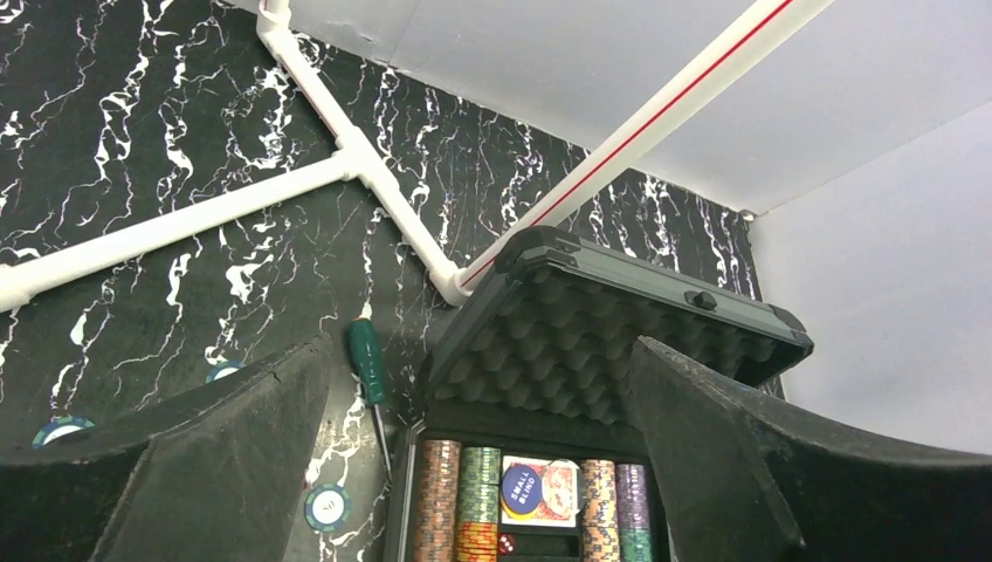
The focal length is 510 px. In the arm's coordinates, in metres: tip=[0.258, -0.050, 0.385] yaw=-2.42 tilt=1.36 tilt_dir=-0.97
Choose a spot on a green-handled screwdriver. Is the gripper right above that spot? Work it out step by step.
Green-handled screwdriver: at (363, 342)
Going straight down, the gripper lands at: (273, 466)
Error right in the picture ≈ 0.061 m
Error up in the picture ≈ 0.118 m
Picture right, in the arm's axes = (cos(yaw), sin(yaw)) = (cos(-2.42), sin(-2.42)) = (-0.751, -0.661)
Picture up, in the arm's axes = (-sin(yaw), cos(yaw)) = (0.661, -0.751)
Move = error right × picture right + error up × picture up = 0.061 × (-0.751, -0.661) + 0.118 × (0.661, -0.751) = (0.032, -0.129) m
Target = tip + move = (0.258, -0.050) + (0.032, -0.129) = (0.290, -0.179) m
Length of the move = √(0.032² + (-0.129)²) = 0.133 m
Lined up (within 0.02 m)? 0.133 ≥ 0.02, so no
